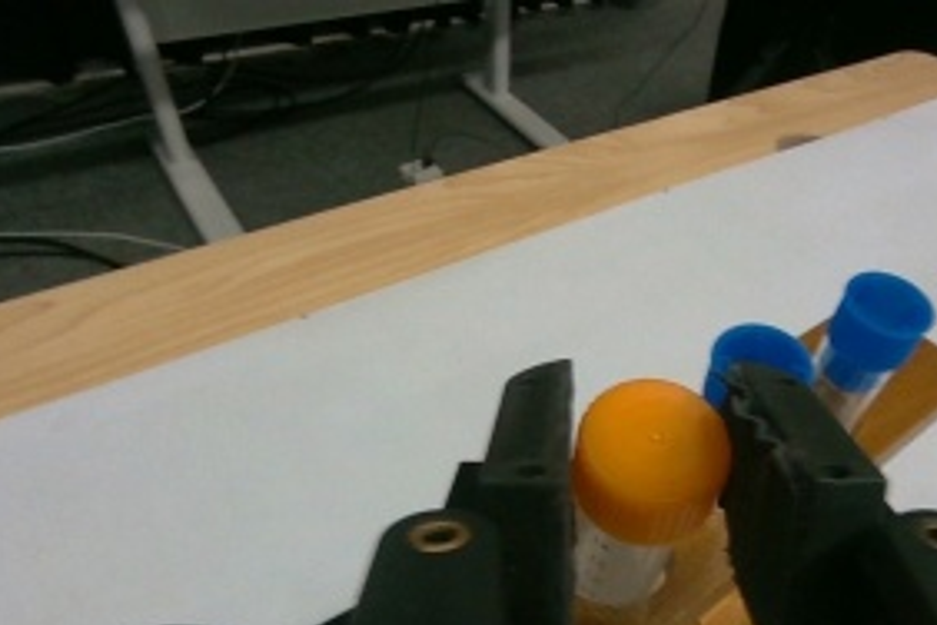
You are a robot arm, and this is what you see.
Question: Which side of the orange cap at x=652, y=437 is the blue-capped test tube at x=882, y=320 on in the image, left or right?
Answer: Right.

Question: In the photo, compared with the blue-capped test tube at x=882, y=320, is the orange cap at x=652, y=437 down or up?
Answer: Down.

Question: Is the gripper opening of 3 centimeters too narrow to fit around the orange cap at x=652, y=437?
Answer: No.

